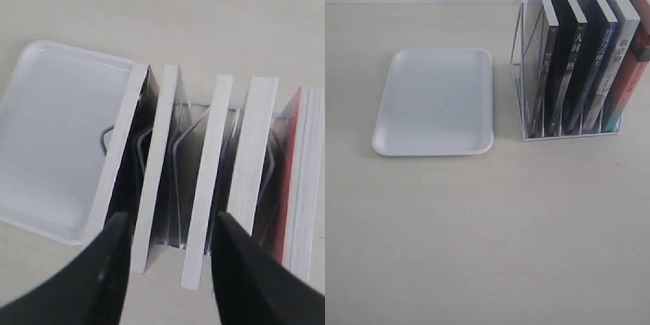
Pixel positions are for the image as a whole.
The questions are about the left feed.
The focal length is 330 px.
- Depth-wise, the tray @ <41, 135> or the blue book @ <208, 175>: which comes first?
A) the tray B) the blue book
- B
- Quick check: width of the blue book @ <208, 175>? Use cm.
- 1.2 cm
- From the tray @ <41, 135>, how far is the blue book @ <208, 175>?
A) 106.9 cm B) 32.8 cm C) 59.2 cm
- B
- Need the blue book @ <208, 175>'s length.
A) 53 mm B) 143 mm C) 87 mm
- B
